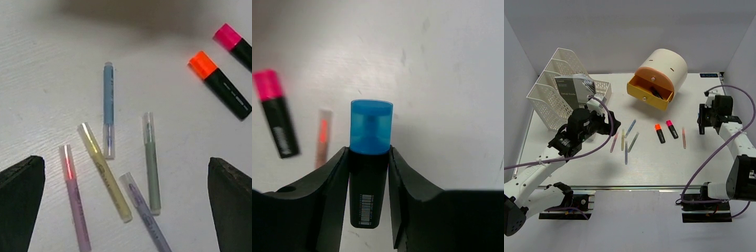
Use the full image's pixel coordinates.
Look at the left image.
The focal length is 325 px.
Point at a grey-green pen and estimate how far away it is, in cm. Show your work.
Pixel: (151, 164)
Endpoints: (146, 113), (155, 214)
Apparent size = √((155 − 146)² + (214 − 113)²) = 101 px
Actual size ≈ 11.9 cm
Distance = focal length × actual size ÷ apparent size = 325 × 11.9 ÷ 101 = 38.3 cm
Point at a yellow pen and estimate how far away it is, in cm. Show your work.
Pixel: (107, 180)
Endpoints: (80, 123), (129, 221)
Apparent size = √((129 − 80)² + (221 − 123)²) = 110 px
Actual size ≈ 12.1 cm
Distance = focal length × actual size ÷ apparent size = 325 × 12.1 ÷ 110 = 35.8 cm
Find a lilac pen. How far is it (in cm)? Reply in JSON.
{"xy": [149, 222], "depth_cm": 35.2}
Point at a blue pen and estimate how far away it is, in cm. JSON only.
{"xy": [108, 110], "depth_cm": 38.1}
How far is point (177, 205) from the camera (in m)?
0.37
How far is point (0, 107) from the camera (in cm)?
35.9
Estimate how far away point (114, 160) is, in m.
0.37
